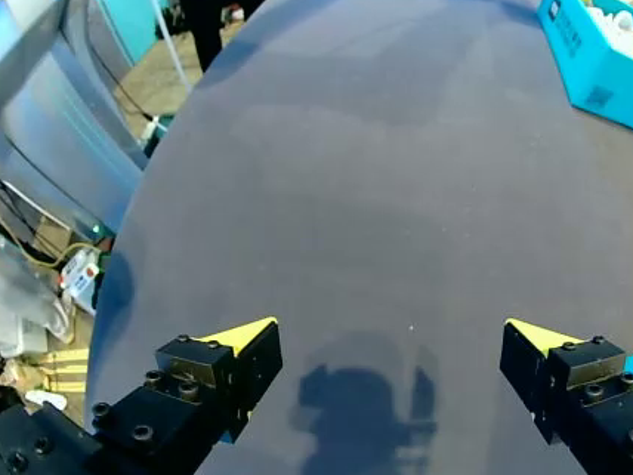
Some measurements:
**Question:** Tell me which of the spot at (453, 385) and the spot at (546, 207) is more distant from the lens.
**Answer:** spot at (546, 207)

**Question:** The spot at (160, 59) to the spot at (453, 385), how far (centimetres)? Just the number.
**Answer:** 254.9

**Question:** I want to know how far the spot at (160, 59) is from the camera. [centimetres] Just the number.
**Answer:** 186.8

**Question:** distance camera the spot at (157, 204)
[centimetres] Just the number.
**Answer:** 38.9

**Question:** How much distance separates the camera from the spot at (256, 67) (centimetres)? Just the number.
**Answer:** 46.4

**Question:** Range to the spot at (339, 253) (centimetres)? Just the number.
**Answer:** 32.7

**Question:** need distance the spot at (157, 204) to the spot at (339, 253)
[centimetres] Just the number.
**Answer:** 26.0

